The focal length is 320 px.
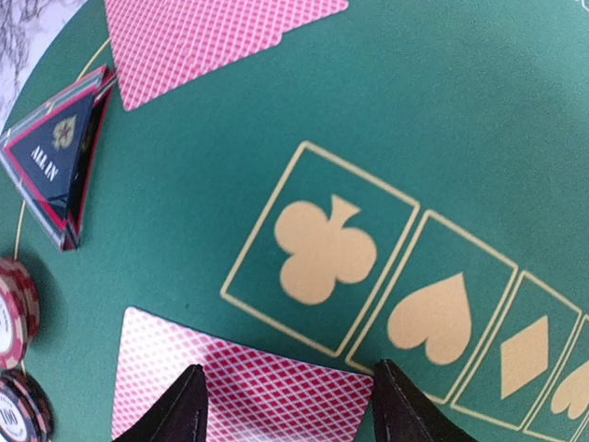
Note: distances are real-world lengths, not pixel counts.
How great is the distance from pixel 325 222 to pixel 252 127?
0.039 metres

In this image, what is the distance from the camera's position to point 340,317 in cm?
9.7

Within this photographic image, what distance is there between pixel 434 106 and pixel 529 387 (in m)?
0.115

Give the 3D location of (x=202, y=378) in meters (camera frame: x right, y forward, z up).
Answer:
(-0.029, 0.090, -0.050)

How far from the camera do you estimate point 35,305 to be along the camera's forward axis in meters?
0.098

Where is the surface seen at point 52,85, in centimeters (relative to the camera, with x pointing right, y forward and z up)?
(-10.7, 10.6, 6.0)

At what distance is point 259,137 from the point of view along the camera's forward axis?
0.331ft

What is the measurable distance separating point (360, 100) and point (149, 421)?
111 millimetres

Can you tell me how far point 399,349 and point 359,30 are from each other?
112 mm

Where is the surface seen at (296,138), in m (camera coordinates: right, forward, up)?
(0.001, 0.100, 0.026)

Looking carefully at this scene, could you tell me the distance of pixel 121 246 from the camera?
0.329 feet

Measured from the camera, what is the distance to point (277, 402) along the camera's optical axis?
9.5 centimetres

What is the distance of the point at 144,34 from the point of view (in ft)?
0.346

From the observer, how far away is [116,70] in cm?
10.4

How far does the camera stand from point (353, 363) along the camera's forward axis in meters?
0.096

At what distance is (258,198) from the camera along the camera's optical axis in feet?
0.327
